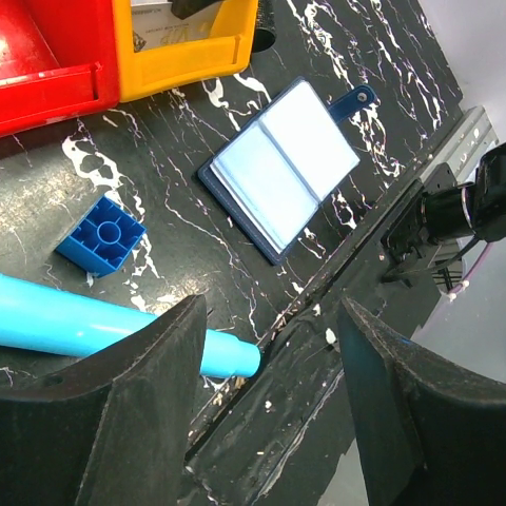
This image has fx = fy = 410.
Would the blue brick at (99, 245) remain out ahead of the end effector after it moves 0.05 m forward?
yes
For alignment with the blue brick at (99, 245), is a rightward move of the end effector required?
no
